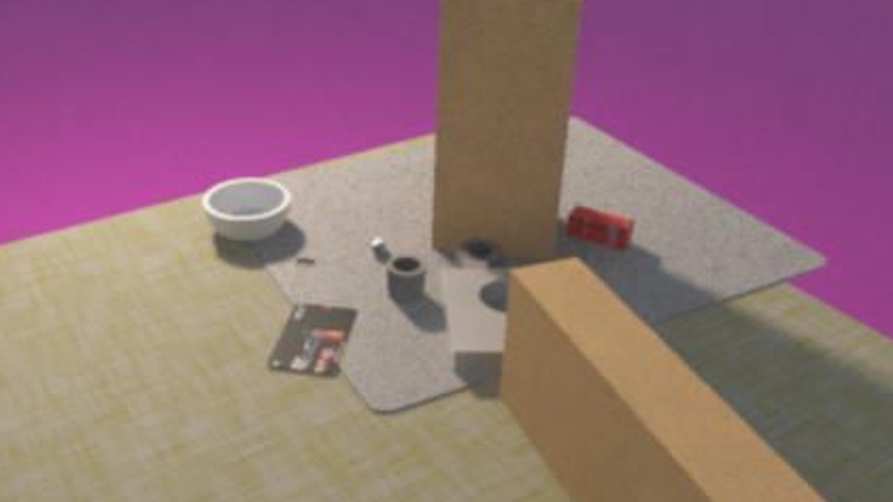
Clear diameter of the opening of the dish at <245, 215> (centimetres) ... 7.5 centimeters
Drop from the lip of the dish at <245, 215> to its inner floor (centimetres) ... 2.6 centimeters
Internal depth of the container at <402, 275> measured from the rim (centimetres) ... 2.7 centimeters
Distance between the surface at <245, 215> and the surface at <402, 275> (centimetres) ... 21.5 centimeters
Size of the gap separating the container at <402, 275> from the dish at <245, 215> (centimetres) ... 13.4 centimeters
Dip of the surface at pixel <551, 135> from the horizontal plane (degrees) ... 90°
